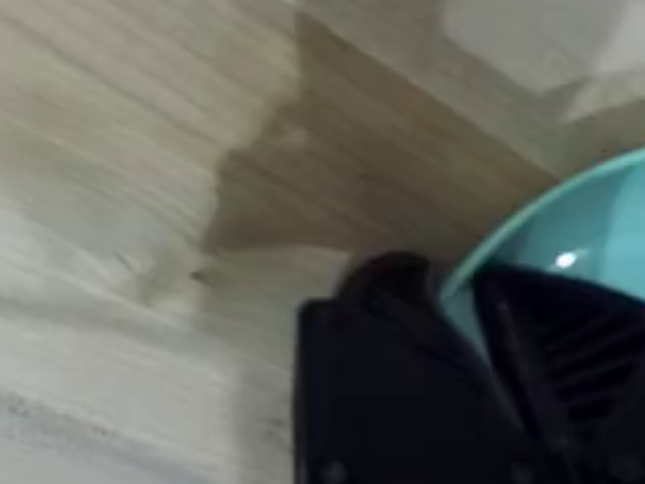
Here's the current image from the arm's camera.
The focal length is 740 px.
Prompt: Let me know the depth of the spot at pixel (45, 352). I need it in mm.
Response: 207 mm

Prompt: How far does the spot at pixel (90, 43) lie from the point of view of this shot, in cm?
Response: 16.8 cm

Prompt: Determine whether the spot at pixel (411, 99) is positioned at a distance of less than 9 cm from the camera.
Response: no

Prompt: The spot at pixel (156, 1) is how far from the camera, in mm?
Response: 166 mm

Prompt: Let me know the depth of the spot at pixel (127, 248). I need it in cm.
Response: 19.5 cm

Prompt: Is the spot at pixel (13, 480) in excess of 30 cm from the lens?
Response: no

